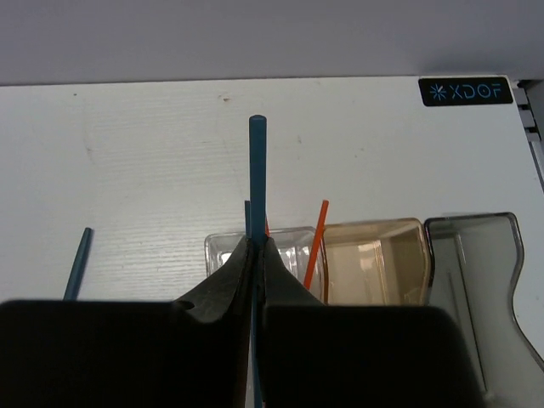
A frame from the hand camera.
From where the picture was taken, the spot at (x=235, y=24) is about 10.3 in away.
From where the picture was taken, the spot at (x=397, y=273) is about 11.7 in away.
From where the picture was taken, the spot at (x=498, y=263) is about 11.0 in away.
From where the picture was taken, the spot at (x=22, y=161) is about 11.3 in away.
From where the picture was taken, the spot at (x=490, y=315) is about 11.5 in away.
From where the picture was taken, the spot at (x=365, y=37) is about 11.6 in away.
